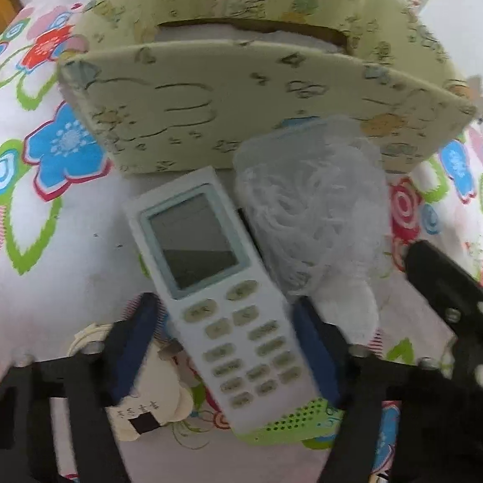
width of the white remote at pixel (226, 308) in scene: 4.4 centimetres.
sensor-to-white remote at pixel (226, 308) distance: 10.2 centimetres.
